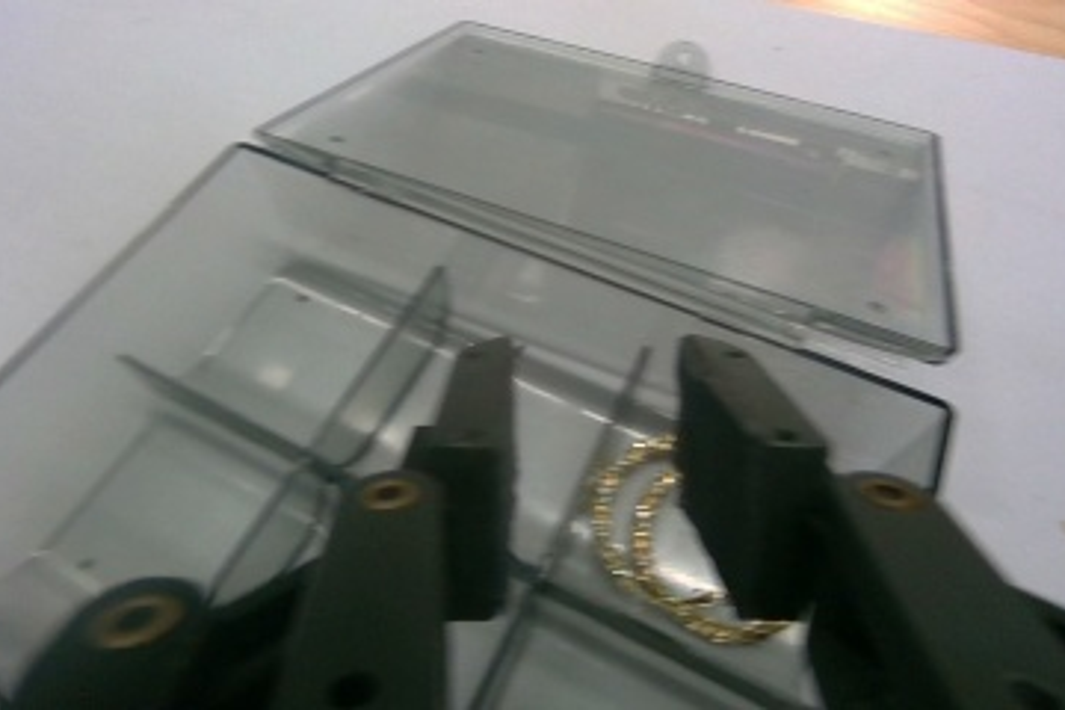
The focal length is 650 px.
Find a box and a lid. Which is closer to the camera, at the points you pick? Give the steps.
Box: at (137, 400), depth ~ 18.0 cm
Lid: at (625, 164), depth ~ 22.0 cm
Comparison: 18.0 < 22.0
Closer: box
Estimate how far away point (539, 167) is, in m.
0.221
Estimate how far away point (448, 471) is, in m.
0.074
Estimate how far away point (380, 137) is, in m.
0.232
